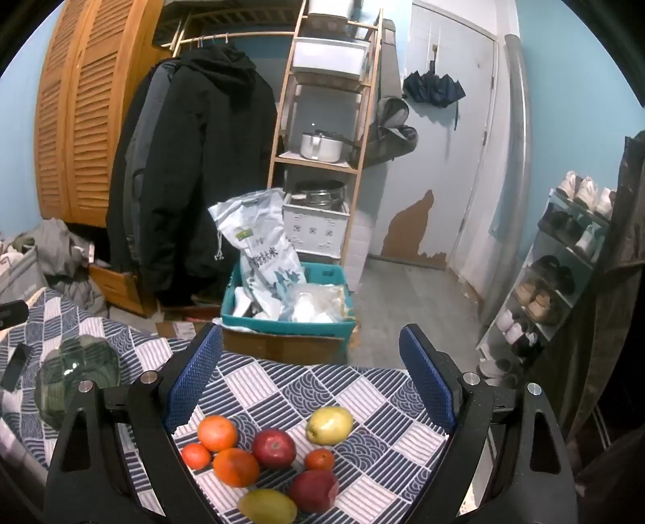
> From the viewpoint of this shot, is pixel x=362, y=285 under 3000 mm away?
Yes.
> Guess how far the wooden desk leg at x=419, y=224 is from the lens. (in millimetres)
No wooden desk leg in view, so I can't say.
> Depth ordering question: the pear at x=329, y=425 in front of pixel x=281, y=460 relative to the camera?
No.
